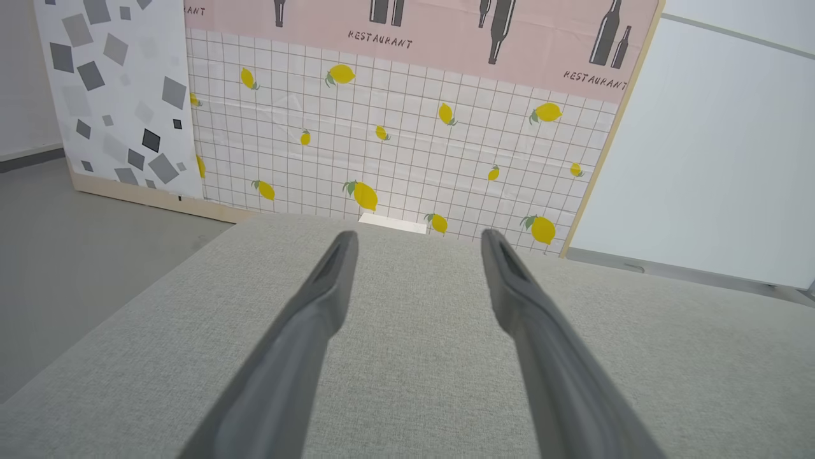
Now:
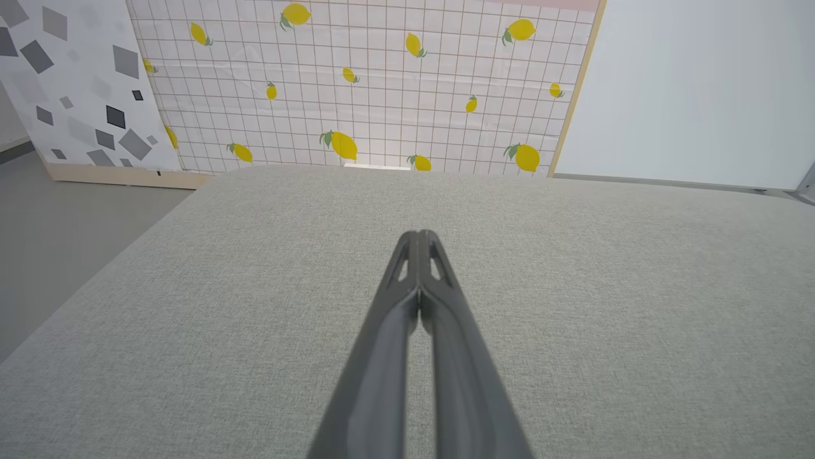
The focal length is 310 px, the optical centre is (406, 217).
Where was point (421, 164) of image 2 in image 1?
[438, 223]
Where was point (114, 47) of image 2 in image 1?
[166, 78]
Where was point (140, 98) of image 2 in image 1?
[179, 127]
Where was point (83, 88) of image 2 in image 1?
[127, 110]
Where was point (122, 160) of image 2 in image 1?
[147, 181]
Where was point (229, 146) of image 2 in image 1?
[254, 183]
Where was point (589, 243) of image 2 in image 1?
[622, 342]
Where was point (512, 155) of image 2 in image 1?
[528, 226]
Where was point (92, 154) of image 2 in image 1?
[119, 171]
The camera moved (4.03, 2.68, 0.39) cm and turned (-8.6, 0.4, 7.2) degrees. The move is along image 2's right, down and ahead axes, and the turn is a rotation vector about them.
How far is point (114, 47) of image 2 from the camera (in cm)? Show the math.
Match in image 1: (166, 78)
Lens distortion: too large to triangulate
Estimated depth ≈ 81.9 cm
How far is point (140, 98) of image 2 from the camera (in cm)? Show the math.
Match in image 1: (179, 127)
Lens distortion: too large to triangulate
Estimated depth ≈ 89.9 cm
